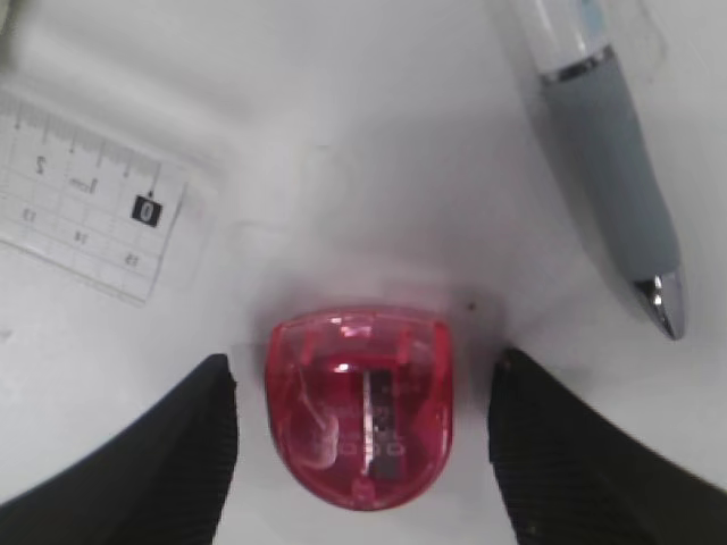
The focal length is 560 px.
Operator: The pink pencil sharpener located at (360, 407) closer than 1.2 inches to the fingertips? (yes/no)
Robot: Yes
